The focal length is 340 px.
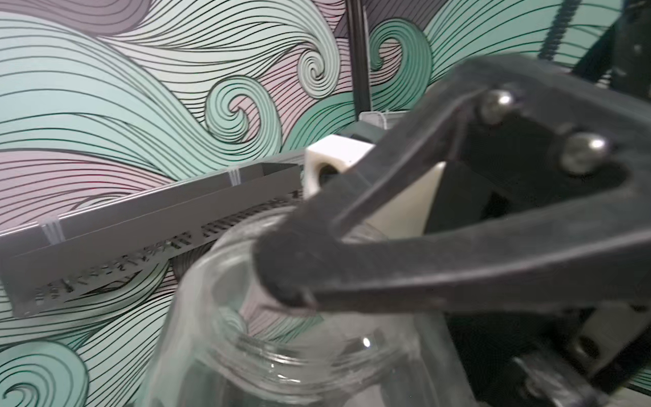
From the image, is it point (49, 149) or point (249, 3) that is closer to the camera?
point (49, 149)

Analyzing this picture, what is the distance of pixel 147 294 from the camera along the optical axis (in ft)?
1.806

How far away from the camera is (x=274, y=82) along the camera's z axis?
2.226ft

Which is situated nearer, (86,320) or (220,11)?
(86,320)

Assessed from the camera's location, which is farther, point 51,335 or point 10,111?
point 51,335

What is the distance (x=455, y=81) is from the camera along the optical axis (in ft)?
0.261

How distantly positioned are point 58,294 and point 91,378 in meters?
0.243

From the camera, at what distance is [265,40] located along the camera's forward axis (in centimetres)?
65.7

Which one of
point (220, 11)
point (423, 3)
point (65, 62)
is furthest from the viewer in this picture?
point (423, 3)

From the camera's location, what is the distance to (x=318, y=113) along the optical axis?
30.15 inches

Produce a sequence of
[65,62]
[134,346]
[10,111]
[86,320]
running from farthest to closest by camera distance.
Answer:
[134,346]
[86,320]
[65,62]
[10,111]

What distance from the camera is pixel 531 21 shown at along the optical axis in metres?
0.599

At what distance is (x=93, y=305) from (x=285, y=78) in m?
0.510

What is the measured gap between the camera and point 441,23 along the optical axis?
691 millimetres

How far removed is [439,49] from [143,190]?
1.975ft

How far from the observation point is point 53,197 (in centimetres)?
44.9

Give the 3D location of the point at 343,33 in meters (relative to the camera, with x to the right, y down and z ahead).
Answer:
(0.035, -0.353, 0.791)

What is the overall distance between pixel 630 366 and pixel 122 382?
64.7cm

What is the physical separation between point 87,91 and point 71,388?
0.413 m

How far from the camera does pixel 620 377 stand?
99 mm

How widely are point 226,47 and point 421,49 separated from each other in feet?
1.283

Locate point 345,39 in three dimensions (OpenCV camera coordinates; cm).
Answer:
(4.0, -34.4, 79.6)

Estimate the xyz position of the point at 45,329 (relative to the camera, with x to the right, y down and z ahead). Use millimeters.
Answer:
(-403, 169, 455)
